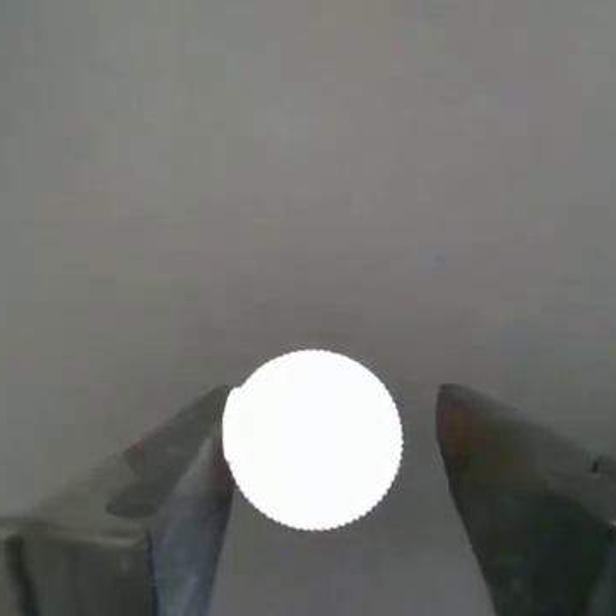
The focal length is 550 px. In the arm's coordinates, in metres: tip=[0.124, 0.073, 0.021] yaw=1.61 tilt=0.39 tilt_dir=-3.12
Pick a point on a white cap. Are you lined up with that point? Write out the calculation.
White cap: at (245, 449)
Going straight down, the gripper lands at: (336, 404)
Offset right in the image ≈ -0.017 m
Offset up in the image ≈ -0.003 m
Image right, in the arm's axes = (cos(yaw), sin(yaw)) = (cos(1.61), sin(1.61)) = (-0.039, 0.999)
Image up, in the arm's axes = (-sin(yaw), cos(yaw)) = (-0.999, -0.039)
Move = offset right × image right + offset up × image up = -0.017 × (-0.039, 0.999) + (-0.003) × (-0.999, -0.039) = (0.004, -0.017) m
New position = tip + move = (0.124, 0.073) + (0.004, -0.017) = (0.128, 0.056) m
Distance to move = √(0.004² + (-0.017)²) = 0.017 m
Lined up (within 0.02 m)? 0.017 < 0.02, so yes
